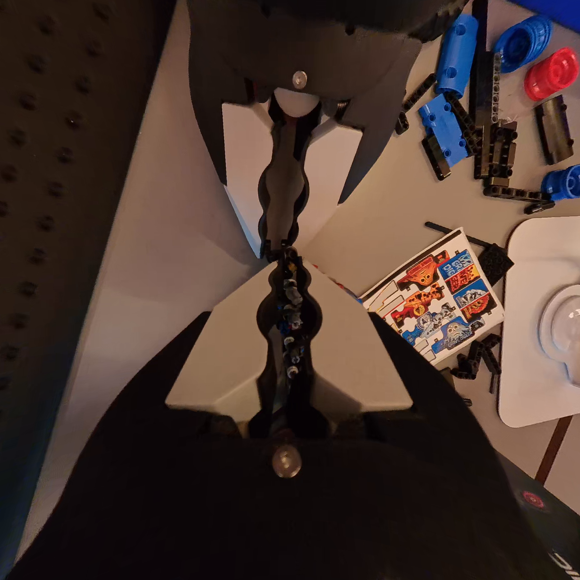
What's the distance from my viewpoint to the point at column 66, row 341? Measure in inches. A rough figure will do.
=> Around 7 in.
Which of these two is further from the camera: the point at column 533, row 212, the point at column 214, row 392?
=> The point at column 533, row 212 is farther.
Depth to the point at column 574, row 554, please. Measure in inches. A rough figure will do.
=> Looks like 6 in.
